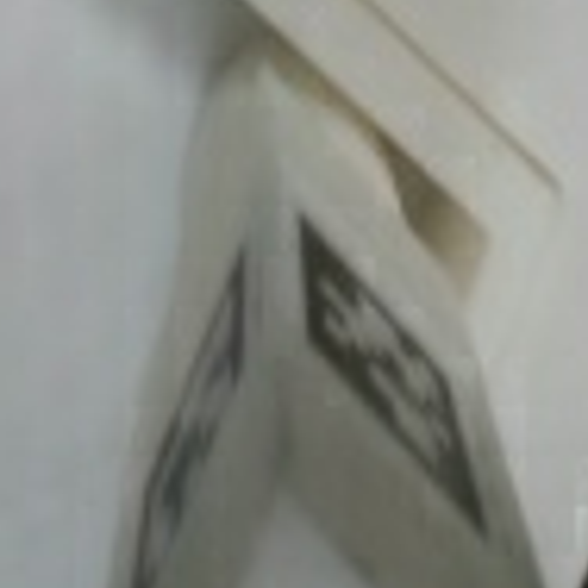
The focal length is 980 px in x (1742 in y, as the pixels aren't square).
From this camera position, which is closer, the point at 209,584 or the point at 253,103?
the point at 209,584

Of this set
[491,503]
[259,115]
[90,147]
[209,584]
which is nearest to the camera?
[209,584]

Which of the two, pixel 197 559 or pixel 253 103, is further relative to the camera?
pixel 253 103

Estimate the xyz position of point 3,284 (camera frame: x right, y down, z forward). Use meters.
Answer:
(-0.046, -0.001, 0.157)

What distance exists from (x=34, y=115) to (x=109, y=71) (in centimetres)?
1.2

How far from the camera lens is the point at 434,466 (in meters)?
0.093

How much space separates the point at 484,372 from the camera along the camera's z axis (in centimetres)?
13.6

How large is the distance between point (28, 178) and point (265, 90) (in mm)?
44

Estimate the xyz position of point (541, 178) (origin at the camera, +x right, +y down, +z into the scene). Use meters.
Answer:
(0.033, -0.009, 0.130)

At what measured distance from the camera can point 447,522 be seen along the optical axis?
0.288 ft

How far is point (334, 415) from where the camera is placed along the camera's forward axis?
8.2 centimetres

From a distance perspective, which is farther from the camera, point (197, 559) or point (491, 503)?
point (491, 503)

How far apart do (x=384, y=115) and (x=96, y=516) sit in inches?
2.66

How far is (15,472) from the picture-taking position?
16.4 cm

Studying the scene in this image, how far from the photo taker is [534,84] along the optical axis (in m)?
0.128

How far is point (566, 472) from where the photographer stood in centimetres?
13.9

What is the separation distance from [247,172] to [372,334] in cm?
2.3

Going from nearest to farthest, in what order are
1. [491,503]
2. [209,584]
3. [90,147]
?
[209,584], [491,503], [90,147]

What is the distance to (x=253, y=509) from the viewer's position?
0.072 metres

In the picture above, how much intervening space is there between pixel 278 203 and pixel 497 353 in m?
0.045

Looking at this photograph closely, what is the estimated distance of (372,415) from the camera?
3.48 inches

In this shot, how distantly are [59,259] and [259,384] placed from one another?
0.085 m

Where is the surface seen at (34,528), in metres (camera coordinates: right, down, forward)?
(-0.043, 0.022, 0.166)
